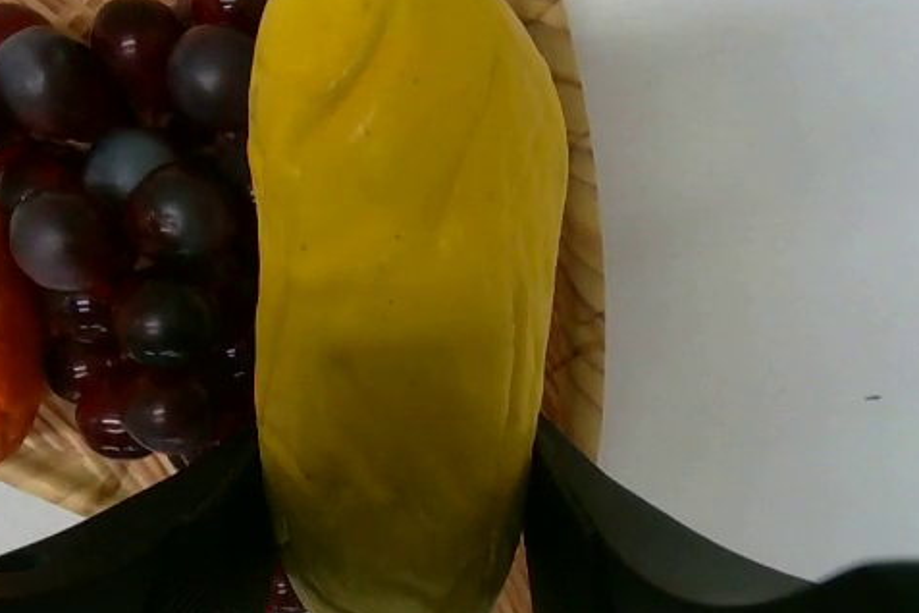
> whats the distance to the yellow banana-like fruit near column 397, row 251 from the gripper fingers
It's 5.9 centimetres.
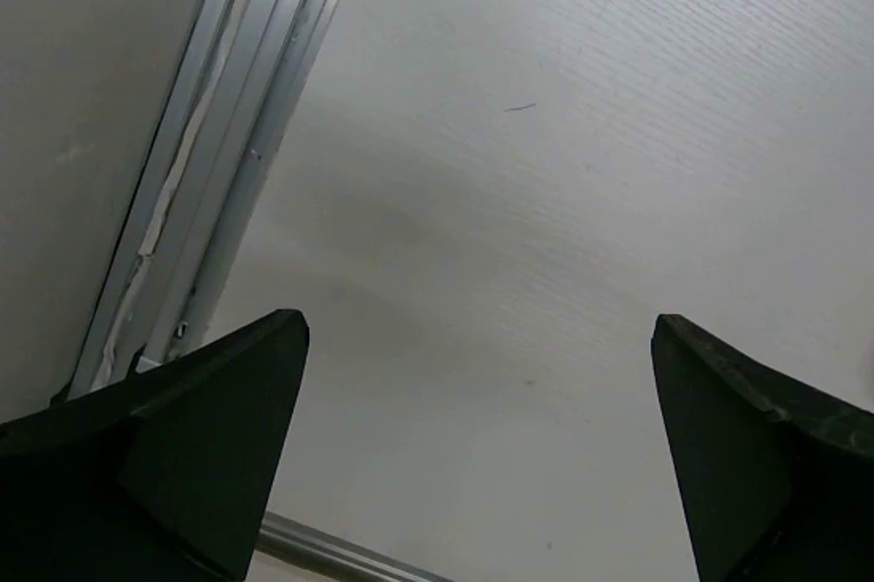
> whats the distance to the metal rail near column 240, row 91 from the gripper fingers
It's 19.1 centimetres.
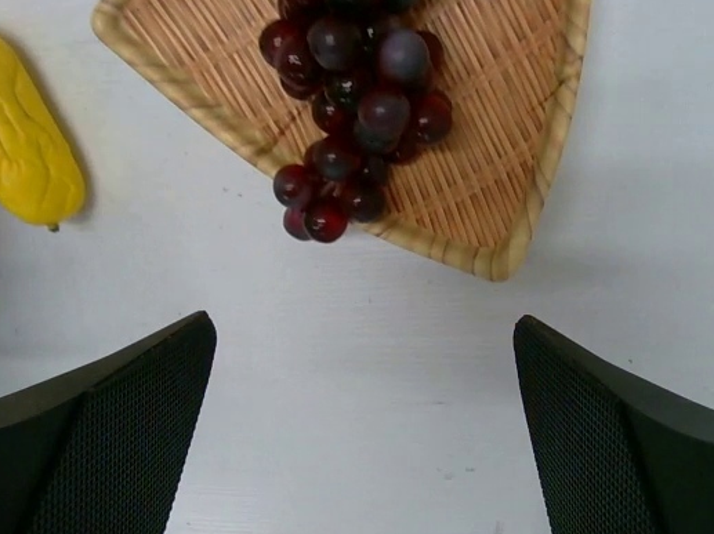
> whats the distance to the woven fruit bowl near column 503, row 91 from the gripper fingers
It's 14.5 centimetres.
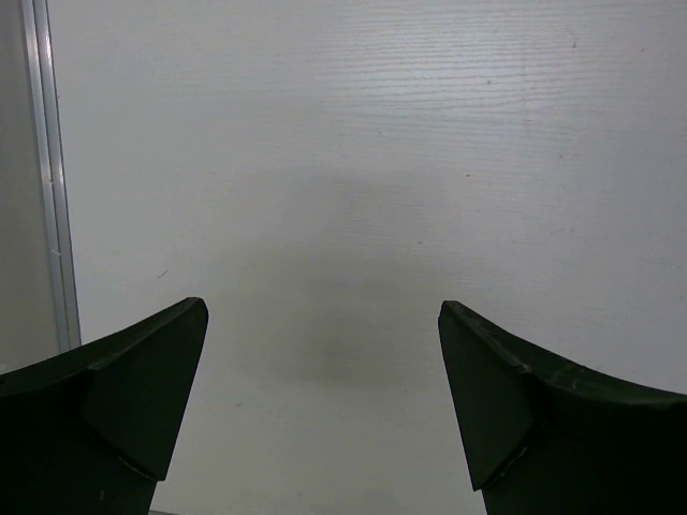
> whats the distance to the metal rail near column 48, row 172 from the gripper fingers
It's 34.1 centimetres.
